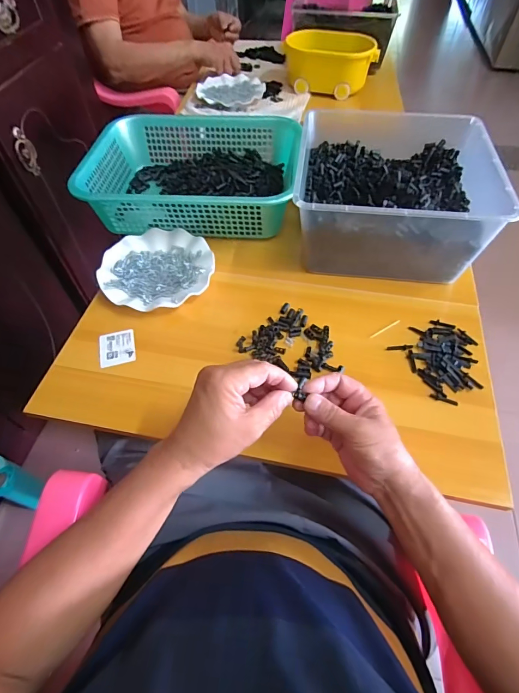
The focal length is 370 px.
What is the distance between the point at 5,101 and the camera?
2.231 feet

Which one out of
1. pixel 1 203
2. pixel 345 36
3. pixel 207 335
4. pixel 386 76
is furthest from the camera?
pixel 386 76

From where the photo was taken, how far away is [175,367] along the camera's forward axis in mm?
543

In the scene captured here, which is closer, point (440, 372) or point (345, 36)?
point (440, 372)

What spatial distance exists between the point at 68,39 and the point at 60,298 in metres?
0.57

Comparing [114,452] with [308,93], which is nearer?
[114,452]

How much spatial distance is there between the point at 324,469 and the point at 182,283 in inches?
13.85

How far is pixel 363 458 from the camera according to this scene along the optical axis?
34.8cm

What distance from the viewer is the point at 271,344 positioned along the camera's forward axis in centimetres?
53.4

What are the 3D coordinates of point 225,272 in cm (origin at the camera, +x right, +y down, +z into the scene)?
(-5.9, -12.8, 63.9)

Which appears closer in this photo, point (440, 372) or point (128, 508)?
point (128, 508)

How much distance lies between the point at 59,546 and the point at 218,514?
0.538 ft

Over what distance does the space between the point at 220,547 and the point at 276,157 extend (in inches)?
28.32

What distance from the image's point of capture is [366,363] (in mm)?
534

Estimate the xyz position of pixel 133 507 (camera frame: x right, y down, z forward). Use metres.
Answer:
(-0.109, 0.139, 0.320)

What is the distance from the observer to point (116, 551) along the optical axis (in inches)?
12.38

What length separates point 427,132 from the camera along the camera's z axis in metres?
0.67

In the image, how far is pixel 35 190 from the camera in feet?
2.59

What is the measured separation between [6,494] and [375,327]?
73.9 cm

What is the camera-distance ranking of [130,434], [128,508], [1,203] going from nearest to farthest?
1. [128,508]
2. [130,434]
3. [1,203]

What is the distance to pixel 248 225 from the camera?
2.093 ft

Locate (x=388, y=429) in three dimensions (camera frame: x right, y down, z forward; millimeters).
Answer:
(124, 79, 355)

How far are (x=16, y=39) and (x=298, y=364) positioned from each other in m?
0.79
